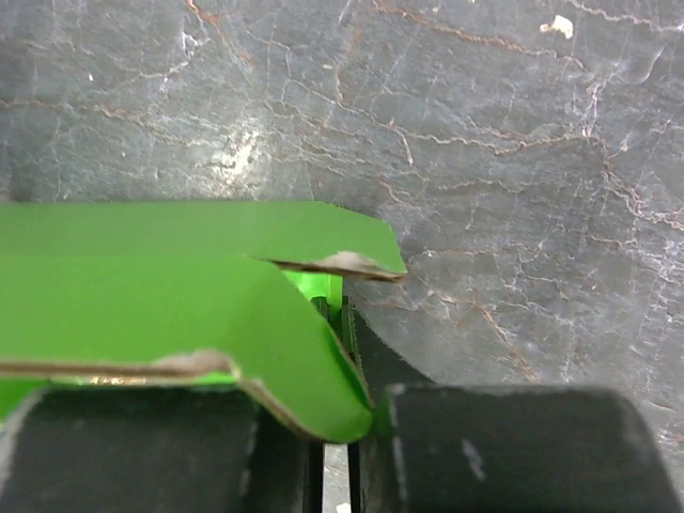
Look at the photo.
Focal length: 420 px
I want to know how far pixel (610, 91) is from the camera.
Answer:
142 mm.
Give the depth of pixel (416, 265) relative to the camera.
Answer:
156 mm.
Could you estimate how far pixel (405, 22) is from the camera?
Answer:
142 mm.
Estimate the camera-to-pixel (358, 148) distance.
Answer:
150 mm.
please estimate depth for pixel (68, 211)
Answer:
145 mm.
